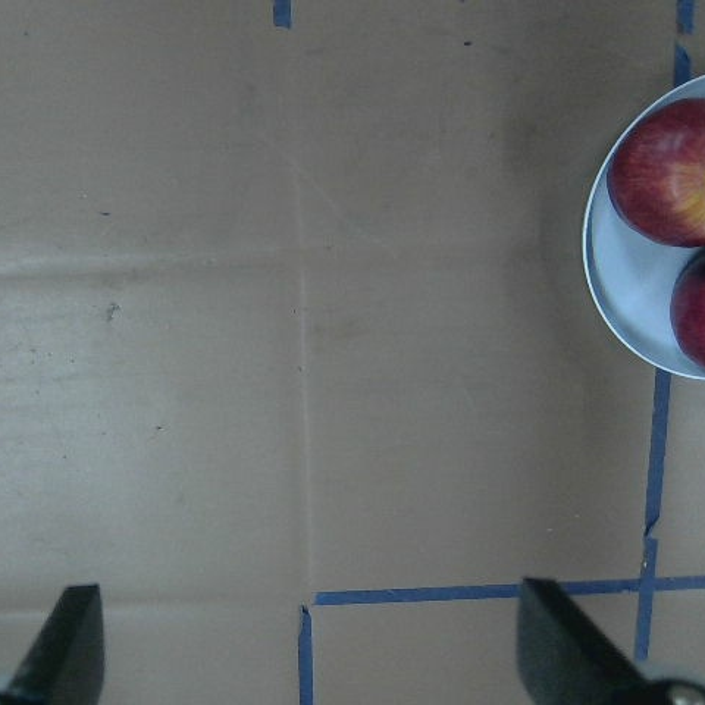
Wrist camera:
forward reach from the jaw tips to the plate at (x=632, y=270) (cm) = 26.5
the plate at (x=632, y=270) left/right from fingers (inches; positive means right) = 8.6
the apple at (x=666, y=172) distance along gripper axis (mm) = 197
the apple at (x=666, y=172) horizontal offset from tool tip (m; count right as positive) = 0.196
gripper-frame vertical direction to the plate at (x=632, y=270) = up
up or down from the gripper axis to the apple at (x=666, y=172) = up
